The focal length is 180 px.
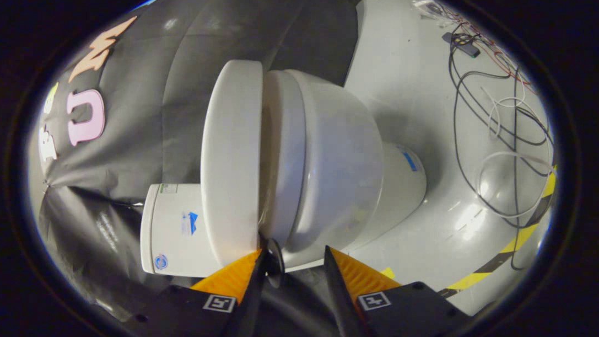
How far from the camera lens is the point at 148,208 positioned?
32.4 centimetres

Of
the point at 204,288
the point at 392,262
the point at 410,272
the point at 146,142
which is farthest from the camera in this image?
the point at 146,142

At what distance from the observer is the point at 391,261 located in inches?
13.59

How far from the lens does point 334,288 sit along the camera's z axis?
3.22 inches

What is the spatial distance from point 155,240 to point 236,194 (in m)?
0.37

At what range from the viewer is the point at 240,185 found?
4.07 inches

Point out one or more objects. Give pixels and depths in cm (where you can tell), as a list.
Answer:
- pale floor (414, 64)
- black cloth wall (161, 114): 43.8 cm
- tank (172, 235): 30.7 cm
- bowl (343, 164)
- seat (283, 153): 11.8 cm

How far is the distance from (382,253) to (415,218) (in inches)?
5.60

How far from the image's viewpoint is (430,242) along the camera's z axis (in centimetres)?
27.3

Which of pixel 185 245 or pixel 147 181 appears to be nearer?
pixel 185 245

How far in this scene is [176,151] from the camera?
535 mm

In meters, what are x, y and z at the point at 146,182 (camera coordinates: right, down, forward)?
(-0.622, 0.048, 0.540)

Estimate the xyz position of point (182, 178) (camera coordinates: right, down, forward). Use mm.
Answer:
(-458, 35, 600)

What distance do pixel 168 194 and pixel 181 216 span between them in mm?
86

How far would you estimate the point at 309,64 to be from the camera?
51.5 centimetres

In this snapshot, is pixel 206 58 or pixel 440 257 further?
pixel 206 58

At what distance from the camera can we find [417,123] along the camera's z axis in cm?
34.3

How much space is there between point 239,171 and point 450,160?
373mm
